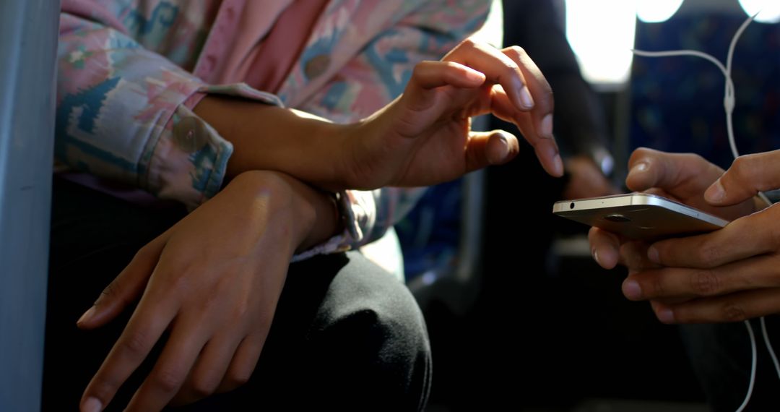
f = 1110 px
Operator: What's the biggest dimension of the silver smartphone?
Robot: 5.1 in
